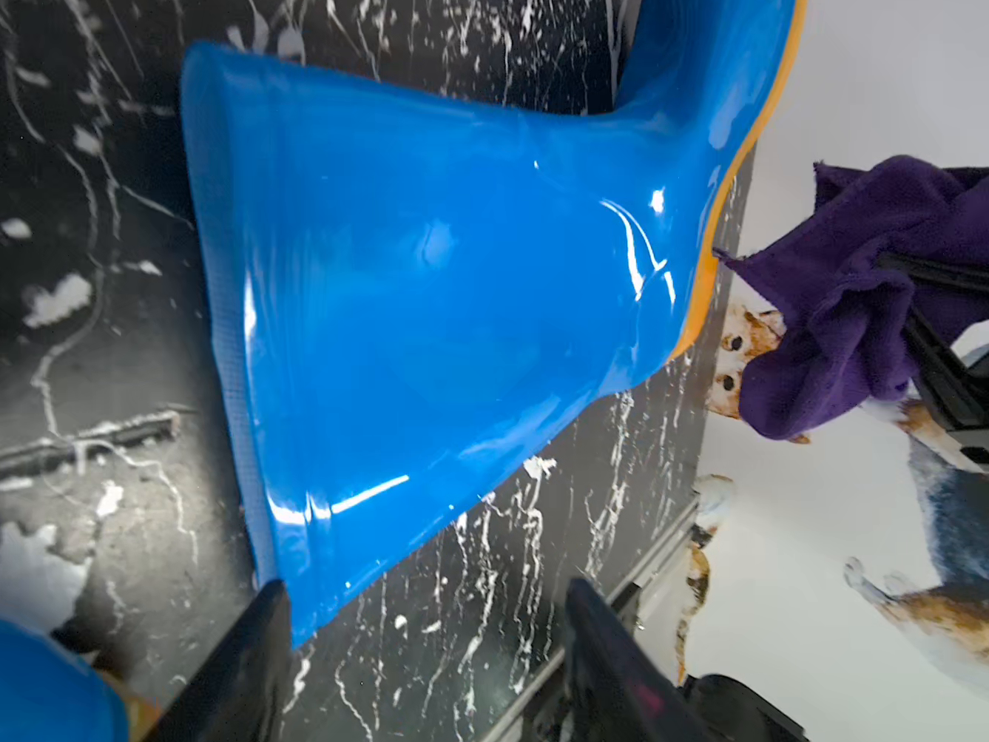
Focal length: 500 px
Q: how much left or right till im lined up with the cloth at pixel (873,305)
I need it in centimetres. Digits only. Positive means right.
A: +21.3
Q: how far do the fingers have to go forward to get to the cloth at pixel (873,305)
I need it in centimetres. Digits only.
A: 15.3
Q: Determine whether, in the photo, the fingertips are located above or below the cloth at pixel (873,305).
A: below
